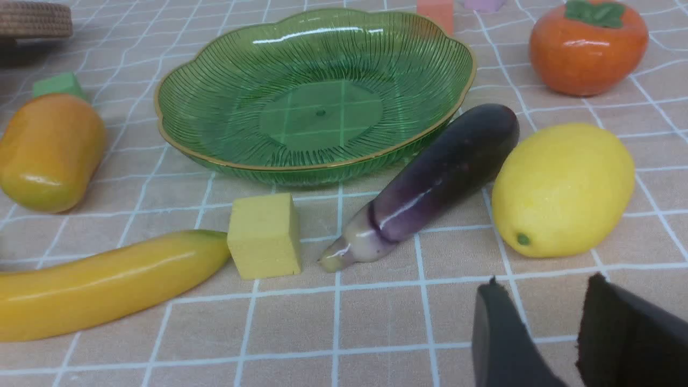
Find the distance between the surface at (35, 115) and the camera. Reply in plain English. 354 millimeters.
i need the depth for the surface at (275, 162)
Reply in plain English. The camera is 368 millimeters from the surface at (275, 162).
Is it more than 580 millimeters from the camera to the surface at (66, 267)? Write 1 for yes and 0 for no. 0
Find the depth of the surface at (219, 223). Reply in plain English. The surface at (219, 223) sits about 332 millimeters away.
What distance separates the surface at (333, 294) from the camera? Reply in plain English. The camera is 278 millimeters from the surface at (333, 294).
